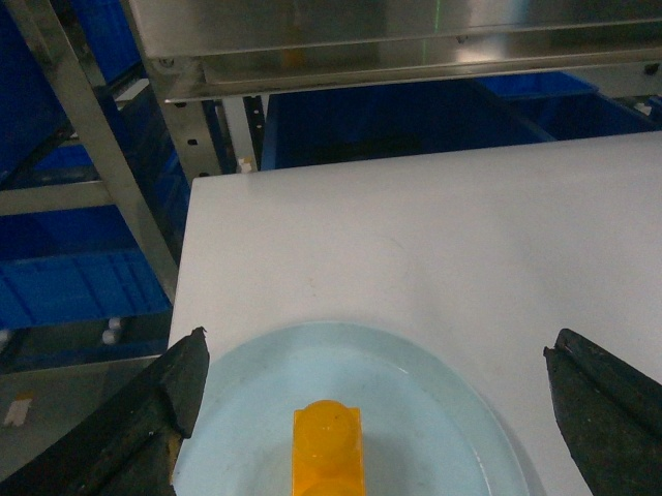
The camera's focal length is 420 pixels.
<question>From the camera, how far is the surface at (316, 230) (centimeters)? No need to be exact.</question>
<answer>33 centimeters</answer>
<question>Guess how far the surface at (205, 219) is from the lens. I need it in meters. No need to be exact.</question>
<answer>0.35 meters</answer>
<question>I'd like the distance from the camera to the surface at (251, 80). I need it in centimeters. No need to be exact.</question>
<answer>33 centimeters</answer>
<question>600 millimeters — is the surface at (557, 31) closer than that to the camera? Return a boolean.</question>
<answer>true</answer>
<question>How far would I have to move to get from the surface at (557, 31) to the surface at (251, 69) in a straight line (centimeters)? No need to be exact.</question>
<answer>24 centimeters</answer>
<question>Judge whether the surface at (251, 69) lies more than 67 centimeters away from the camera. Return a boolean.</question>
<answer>false</answer>
